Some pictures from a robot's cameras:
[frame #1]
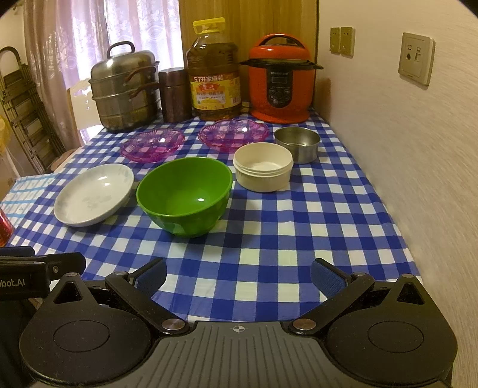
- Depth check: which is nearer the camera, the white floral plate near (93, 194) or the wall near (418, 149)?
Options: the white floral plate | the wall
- the wall
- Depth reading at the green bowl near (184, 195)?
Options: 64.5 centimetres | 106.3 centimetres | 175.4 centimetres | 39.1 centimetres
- 39.1 centimetres
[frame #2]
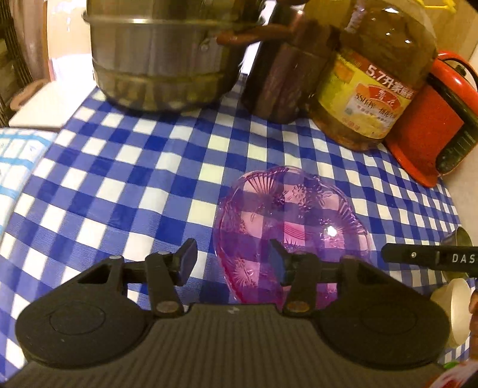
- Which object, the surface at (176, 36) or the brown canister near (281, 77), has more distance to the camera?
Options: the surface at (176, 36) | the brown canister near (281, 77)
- the brown canister near (281, 77)
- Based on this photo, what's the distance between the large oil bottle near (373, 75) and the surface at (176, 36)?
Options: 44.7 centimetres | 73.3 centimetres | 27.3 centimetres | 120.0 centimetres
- 27.3 centimetres
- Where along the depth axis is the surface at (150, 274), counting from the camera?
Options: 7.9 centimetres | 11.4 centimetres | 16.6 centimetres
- 7.9 centimetres
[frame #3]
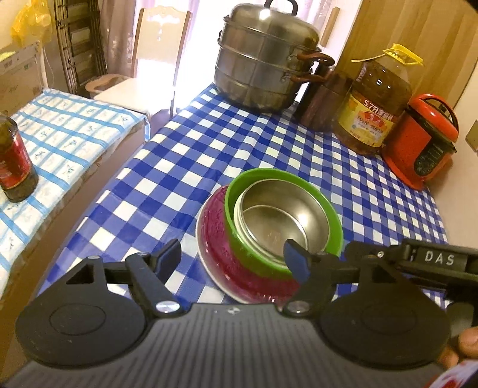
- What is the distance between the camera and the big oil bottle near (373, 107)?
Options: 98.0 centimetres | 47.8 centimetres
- 47.8 centimetres
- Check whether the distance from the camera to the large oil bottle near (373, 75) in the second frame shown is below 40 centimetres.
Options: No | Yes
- Yes
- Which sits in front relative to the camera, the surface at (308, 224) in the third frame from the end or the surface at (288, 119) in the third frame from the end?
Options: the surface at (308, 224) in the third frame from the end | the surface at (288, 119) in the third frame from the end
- the surface at (308, 224) in the third frame from the end
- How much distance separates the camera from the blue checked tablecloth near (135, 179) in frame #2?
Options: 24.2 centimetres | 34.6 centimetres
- 24.2 centimetres
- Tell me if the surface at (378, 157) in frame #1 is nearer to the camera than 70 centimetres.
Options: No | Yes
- Yes
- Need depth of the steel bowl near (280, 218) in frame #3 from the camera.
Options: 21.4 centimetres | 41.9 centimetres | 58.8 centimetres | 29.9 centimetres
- 29.9 centimetres
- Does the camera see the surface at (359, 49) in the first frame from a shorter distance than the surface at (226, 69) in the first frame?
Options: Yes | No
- Yes
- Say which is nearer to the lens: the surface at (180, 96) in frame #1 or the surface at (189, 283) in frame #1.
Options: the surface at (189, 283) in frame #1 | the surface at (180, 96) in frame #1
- the surface at (189, 283) in frame #1
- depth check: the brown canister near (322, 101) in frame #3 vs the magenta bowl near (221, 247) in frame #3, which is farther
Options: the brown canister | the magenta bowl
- the brown canister
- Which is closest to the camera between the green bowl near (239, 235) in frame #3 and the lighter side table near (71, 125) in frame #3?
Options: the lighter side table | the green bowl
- the green bowl
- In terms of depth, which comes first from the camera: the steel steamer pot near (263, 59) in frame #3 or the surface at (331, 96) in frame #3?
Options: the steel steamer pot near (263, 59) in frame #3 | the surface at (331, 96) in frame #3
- the steel steamer pot near (263, 59) in frame #3
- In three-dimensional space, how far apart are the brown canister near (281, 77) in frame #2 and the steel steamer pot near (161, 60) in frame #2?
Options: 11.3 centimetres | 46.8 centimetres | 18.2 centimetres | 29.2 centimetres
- 18.2 centimetres
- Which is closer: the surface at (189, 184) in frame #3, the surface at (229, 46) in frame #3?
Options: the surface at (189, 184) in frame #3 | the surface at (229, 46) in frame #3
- the surface at (189, 184) in frame #3
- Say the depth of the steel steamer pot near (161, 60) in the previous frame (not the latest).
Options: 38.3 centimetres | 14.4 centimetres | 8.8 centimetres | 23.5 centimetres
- 23.5 centimetres
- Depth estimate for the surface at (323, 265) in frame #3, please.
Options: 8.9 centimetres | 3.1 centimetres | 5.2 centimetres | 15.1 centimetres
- 8.9 centimetres
